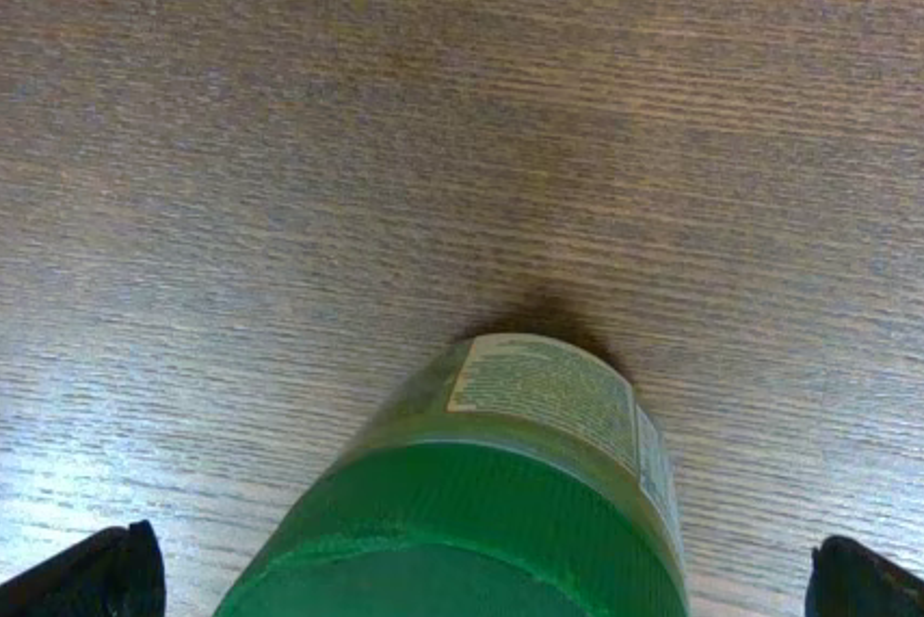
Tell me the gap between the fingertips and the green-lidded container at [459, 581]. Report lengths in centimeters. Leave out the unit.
1.6

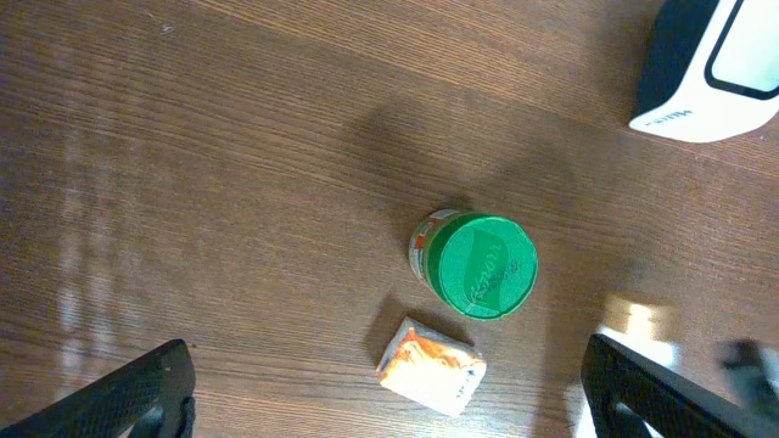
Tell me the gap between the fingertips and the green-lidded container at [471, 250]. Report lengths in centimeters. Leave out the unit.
15.5

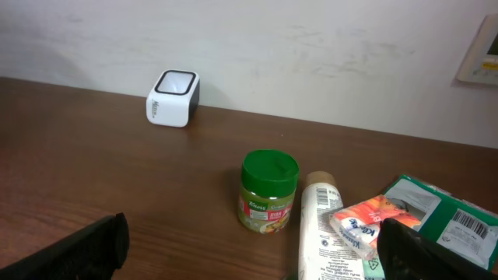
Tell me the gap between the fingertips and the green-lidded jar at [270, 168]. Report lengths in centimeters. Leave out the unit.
19.3

